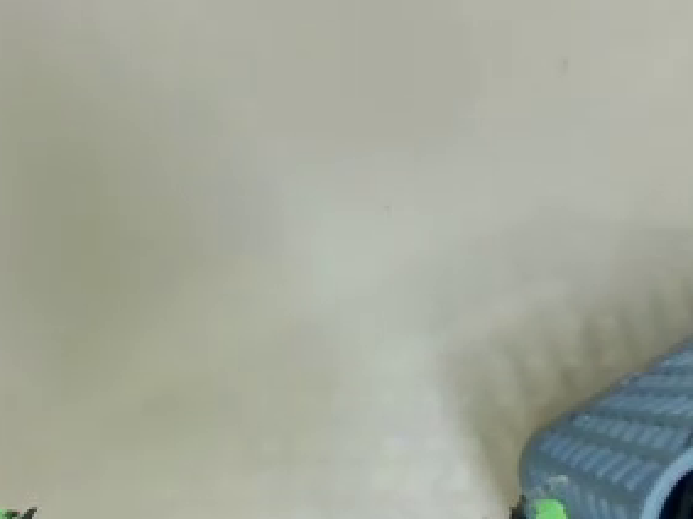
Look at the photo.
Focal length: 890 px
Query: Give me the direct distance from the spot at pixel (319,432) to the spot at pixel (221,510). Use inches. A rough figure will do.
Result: 2 inches
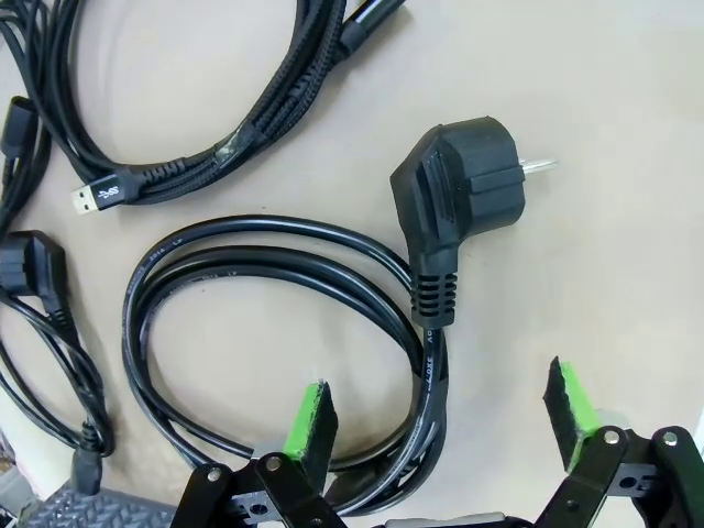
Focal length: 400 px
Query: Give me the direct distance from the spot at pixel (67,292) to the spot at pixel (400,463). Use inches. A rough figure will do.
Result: 8 inches
